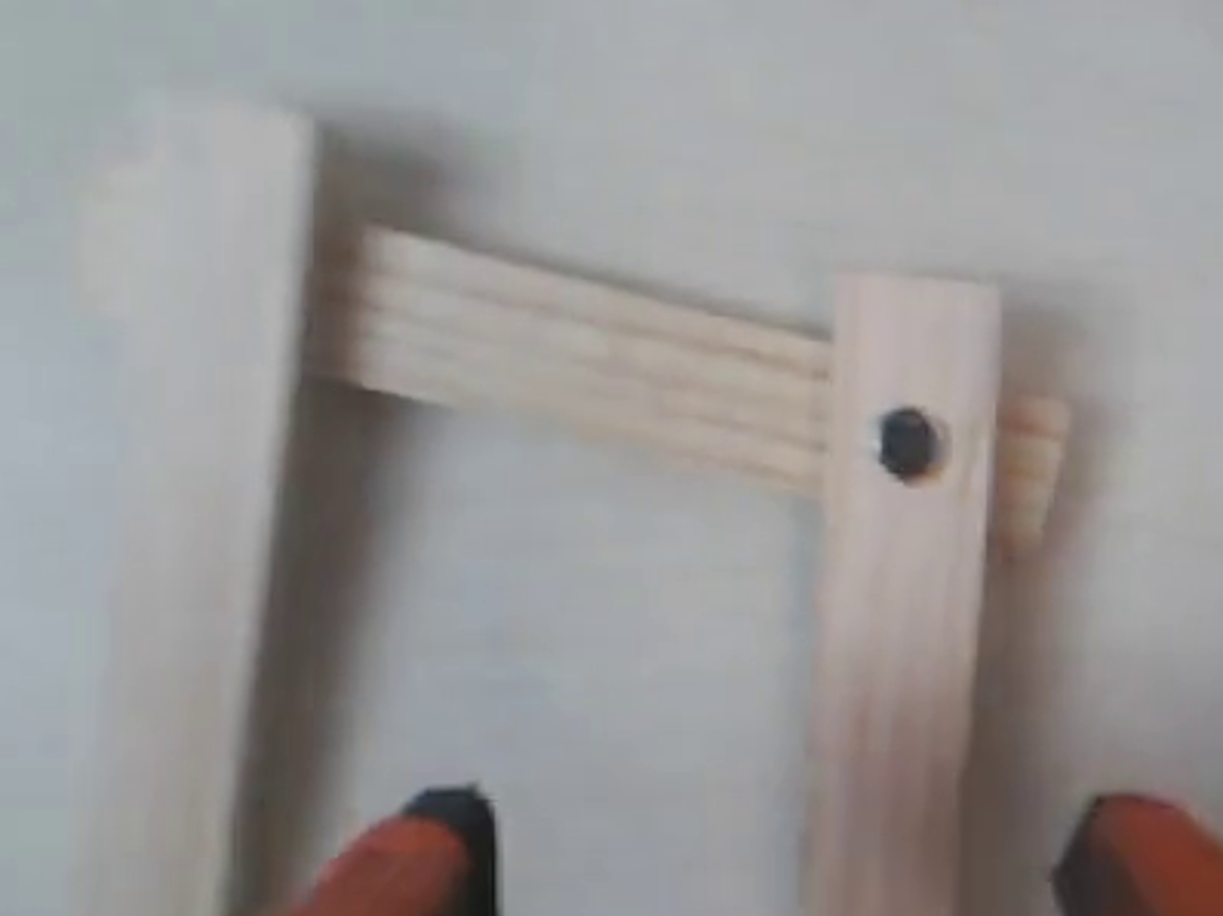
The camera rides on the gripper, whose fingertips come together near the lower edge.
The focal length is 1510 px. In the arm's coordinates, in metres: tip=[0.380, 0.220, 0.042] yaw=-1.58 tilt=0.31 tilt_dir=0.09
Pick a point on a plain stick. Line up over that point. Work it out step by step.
Plain stick: at (195, 533)
Where the gripper would land: (802, 764)
Error right in the image ≈ -0.067 m
Error up in the image ≈ 0.024 m
Image right, in the arm's axes = (cos(yaw), sin(yaw)) = (cos(-1.58), sin(-1.58)) = (-0.009, -1.000)
Image up, in the arm's axes = (-sin(yaw), cos(yaw)) = (1.000, -0.009)
Move = error right × image right + error up × image up = -0.067 × (-0.009, -1.000) + 0.024 × (1.000, -0.009) = (0.025, 0.067) m
Target = tip + move = (0.380, 0.220) + (0.025, 0.067) = (0.405, 0.287) m
Distance to move = √(0.025² + 0.067²) = 0.072 m
Already lined up (within 0.02 m)? 0.072 ≥ 0.02, so no
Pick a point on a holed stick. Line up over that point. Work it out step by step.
Holed stick: at (898, 751)
Where the gripper would land: (802, 764)
Error right in the image ≈ 0.011 m
Error up in the image ≈ 0.002 m
Image right, in the arm's axes = (cos(yaw), sin(yaw)) = (cos(-1.58), sin(-1.58)) = (-0.009, -1.000)
Image up, in the arm's axes = (-sin(yaw), cos(yaw)) = (1.000, -0.009)
Move = error right × image right + error up × image up = 0.011 × (-0.009, -1.000) + 0.002 × (1.000, -0.009) = (0.002, -0.011) m
Target = tip + move = (0.380, 0.220) + (0.002, -0.011) = (0.382, 0.209) m
Distance to move = √(0.002² + (-0.011)²) = 0.011 m
Already lined up (within 0.02 m)? 0.011 < 0.02, so yes
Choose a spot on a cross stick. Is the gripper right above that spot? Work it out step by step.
Cross stick: at (594, 358)
Where the gripper would land: (802, 764)
Error right in the image ≈ -0.024 m
Error up in the image ≈ 0.045 m
Image right, in the arm's axes = (cos(yaw), sin(yaw)) = (cos(-1.58), sin(-1.58)) = (-0.009, -1.000)
Image up, in the arm's axes = (-sin(yaw), cos(yaw)) = (1.000, -0.009)
Move = error right × image right + error up × image up = -0.024 × (-0.009, -1.000) + 0.045 × (1.000, -0.009) = (0.045, 0.024) m
Target = tip + move = (0.380, 0.220) + (0.045, 0.024) = (0.425, 0.244) m
Distance to move = √(0.045² + 0.024²) = 0.051 m
Lined up (within 0.02 m)? 0.051 ≥ 0.02, so no
